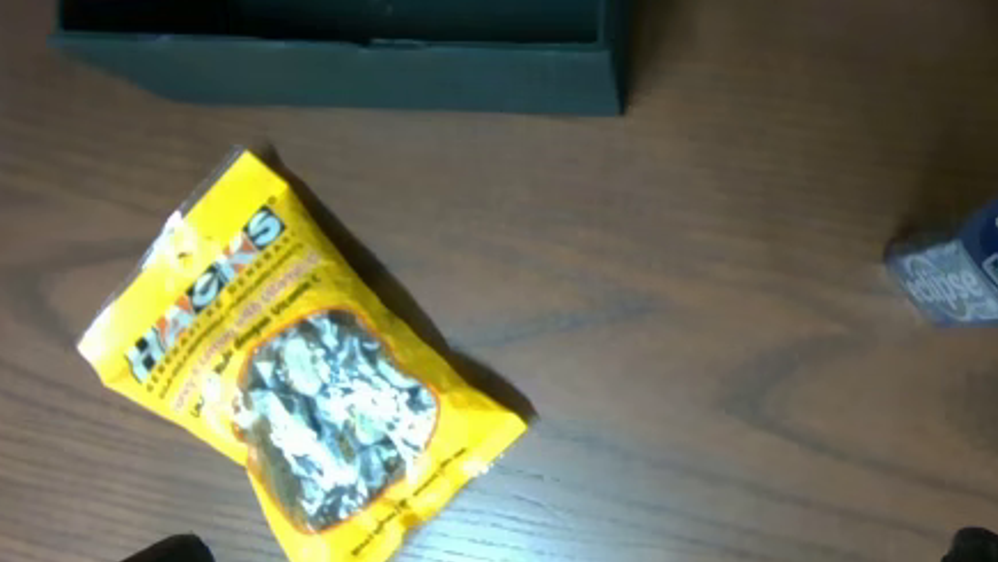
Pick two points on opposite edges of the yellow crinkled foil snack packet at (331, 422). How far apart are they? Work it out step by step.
Actual size: about 16.5 cm
Endpoints: (156, 243), (427, 519)
Apparent size = sqrt((427 - 156)^2 + (519 - 243)^2) = 387 px
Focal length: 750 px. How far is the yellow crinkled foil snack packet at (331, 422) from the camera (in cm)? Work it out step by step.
Distance from the camera = focal length * actual size / apparent size = 750 * 16.5 / 387 = 32.0 cm
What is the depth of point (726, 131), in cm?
30.8
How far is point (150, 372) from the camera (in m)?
0.307
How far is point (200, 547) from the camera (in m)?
0.092
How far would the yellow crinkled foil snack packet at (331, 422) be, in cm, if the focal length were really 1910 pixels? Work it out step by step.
Distance from the camera = focal length * actual size / apparent size = 1910 * 16.5 / 387 = 81.4 cm
